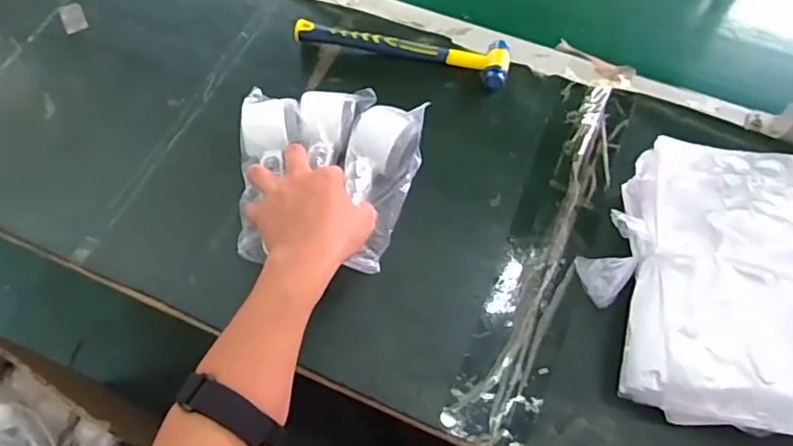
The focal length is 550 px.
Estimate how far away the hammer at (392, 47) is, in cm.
63.1
